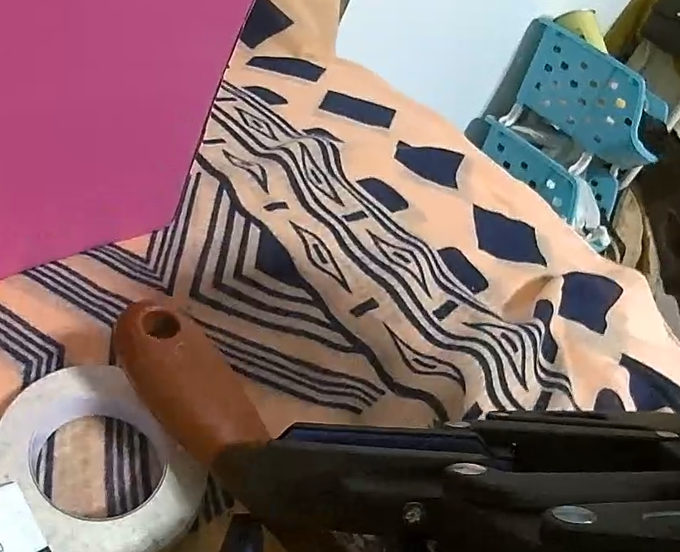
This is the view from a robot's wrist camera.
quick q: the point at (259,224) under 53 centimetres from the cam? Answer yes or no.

Yes

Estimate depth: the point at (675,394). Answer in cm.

26.7 centimetres

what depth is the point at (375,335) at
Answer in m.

0.199 metres

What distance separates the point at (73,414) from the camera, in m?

0.125 metres

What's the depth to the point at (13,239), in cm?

14.7 centimetres

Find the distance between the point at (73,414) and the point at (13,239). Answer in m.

0.067 metres

